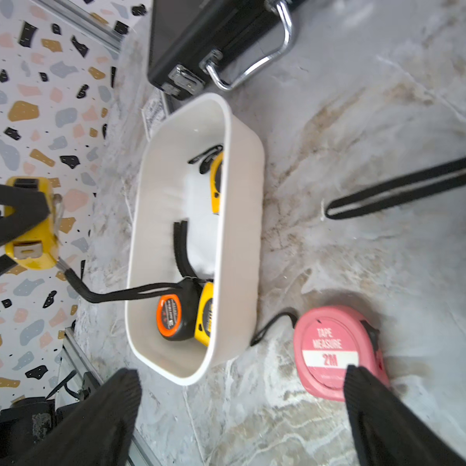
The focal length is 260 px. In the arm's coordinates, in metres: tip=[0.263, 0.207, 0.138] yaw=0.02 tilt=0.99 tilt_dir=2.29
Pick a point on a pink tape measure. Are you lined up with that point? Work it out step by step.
Pink tape measure: pixel (335, 340)
Where the gripper would land if it went straight down: (359, 346)
Gap right in the picture ≈ -0.016 m
Gap up in the picture ≈ 0.001 m
Picture right, in the arm's axes = (cos(yaw), sin(yaw)) = (cos(0.02), sin(0.02)) = (1.000, 0.020)
Picture up, in the arm's axes = (-sin(yaw), cos(yaw)) = (-0.020, 1.000)
Move = gap right × picture right + gap up × picture up = -0.016 × (1.000, 0.020) + 0.001 × (-0.020, 1.000) = (-0.016, 0.001) m
New position = tip + move = (0.263, 0.207) + (-0.016, 0.001) = (0.247, 0.208) m
Length of the move = √((-0.016)² + 0.001²) = 0.016 m
Lined up (within 0.02 m)? 0.016 < 0.02, so yes
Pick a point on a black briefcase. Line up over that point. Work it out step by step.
Black briefcase: pixel (203, 33)
Where the gripper would land if it went straight down: (359, 346)
Gap right in the picture ≈ -0.122 m
Gap up in the picture ≈ 0.290 m
Picture right, in the arm's axes = (cos(yaw), sin(yaw)) = (cos(0.02), sin(0.02)) = (1.000, 0.020)
Picture up, in the arm's axes = (-sin(yaw), cos(yaw)) = (-0.020, 1.000)
Move = gap right × picture right + gap up × picture up = -0.122 × (1.000, 0.020) + 0.290 × (-0.020, 1.000) = (-0.128, 0.288) m
New position = tip + move = (0.263, 0.207) + (-0.128, 0.288) = (0.135, 0.495) m
Length of the move = √((-0.128)² + 0.288²) = 0.315 m
Lined up to begin with (within 0.02 m)? 0.315 ≥ 0.02, so no
